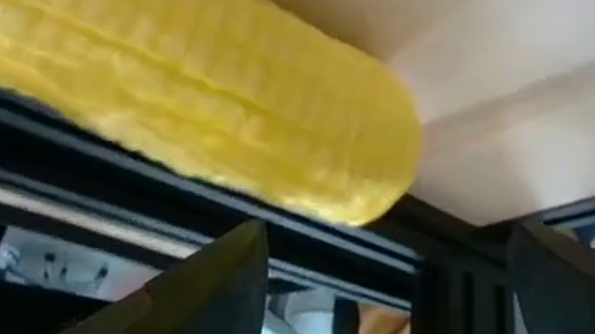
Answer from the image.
Seen from the camera, the yellow corn cob near <125, 64> lies at a depth of 0.091 m.
Seen from the camera, the point at <545, 308> lies at a depth of 0.087 m.
Seen from the camera, the point at <492, 52> lies at a depth of 0.121 m.
Seen from the camera, the point at <466, 145> lies at a depth of 0.160 m.
Seen from the camera, the point at <543, 247> lies at a depth of 0.088 m.
